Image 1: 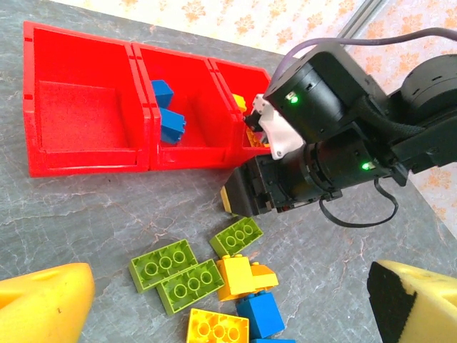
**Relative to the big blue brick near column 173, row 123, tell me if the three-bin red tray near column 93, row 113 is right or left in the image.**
Left

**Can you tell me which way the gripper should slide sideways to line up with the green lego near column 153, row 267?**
Left

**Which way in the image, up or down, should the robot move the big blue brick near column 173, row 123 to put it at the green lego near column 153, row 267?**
Down

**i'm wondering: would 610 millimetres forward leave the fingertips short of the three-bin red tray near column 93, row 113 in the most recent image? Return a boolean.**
False

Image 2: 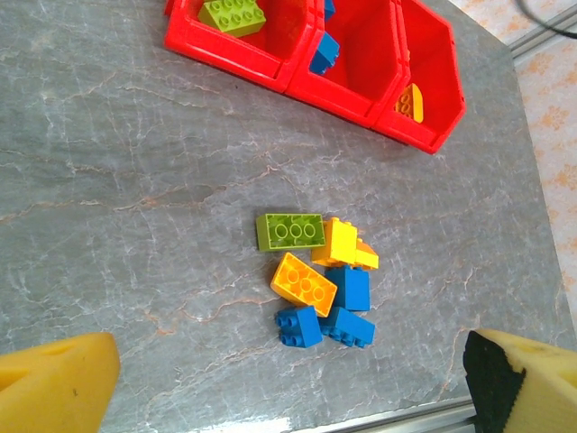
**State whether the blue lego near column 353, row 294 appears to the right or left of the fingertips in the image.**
Right

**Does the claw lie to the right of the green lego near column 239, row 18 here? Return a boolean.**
True

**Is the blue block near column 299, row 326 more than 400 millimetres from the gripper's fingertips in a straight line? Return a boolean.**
False

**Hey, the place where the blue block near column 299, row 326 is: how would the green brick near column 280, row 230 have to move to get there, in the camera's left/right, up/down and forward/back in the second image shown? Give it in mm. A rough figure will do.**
Right: 17 millimetres, down: 80 millimetres and back: 32 millimetres

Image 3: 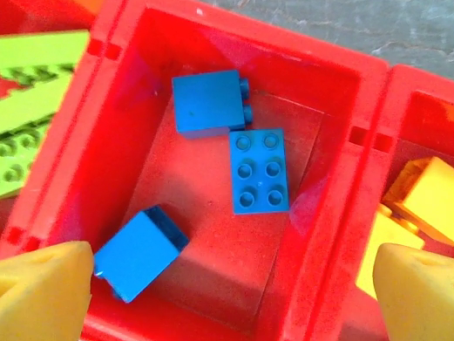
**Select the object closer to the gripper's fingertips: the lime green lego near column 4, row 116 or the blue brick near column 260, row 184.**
The blue brick

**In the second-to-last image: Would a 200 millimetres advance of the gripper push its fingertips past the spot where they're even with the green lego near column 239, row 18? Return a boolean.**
False

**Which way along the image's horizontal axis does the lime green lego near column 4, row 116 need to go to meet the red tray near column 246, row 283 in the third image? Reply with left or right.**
Right

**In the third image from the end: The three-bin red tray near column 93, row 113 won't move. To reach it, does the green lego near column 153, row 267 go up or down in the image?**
Up

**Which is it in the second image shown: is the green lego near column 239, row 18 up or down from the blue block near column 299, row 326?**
Up

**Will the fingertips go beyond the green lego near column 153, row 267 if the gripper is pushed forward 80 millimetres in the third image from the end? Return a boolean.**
False

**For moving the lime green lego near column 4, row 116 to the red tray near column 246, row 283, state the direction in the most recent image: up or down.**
Down

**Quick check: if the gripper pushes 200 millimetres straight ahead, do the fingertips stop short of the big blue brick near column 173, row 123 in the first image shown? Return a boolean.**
True

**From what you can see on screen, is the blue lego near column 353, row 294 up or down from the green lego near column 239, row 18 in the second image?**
Down

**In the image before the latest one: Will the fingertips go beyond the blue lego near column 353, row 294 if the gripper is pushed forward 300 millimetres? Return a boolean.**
True

